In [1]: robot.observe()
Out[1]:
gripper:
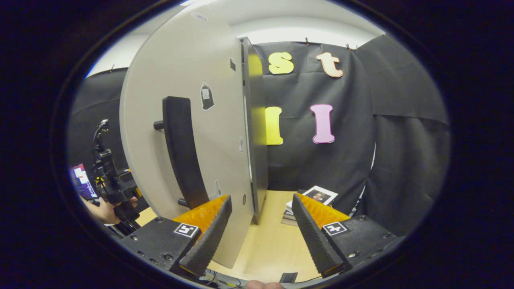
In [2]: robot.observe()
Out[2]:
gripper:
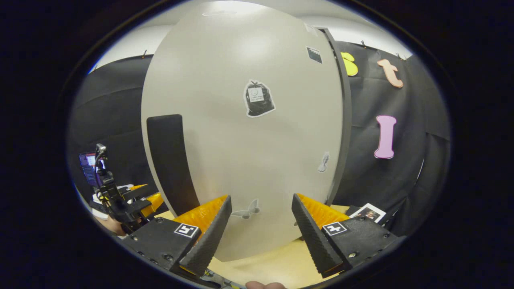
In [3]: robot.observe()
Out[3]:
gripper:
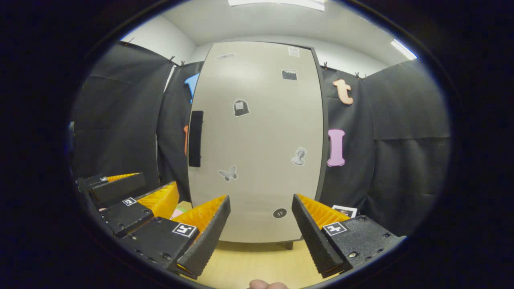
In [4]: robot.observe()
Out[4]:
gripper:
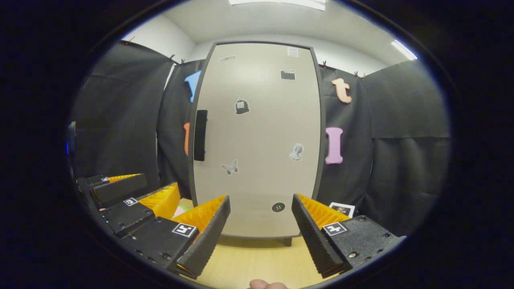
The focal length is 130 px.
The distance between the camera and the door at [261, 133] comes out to 30.1 cm.
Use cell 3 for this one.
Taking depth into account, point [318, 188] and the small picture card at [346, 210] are 50.3 cm apart.
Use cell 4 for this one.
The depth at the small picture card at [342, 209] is 53.9 cm.
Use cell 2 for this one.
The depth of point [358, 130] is 62.6 cm.
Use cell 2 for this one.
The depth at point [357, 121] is 62.0 cm.
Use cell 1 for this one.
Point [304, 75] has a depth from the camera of 74.4 cm.
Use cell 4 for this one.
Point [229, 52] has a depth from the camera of 27.6 cm.
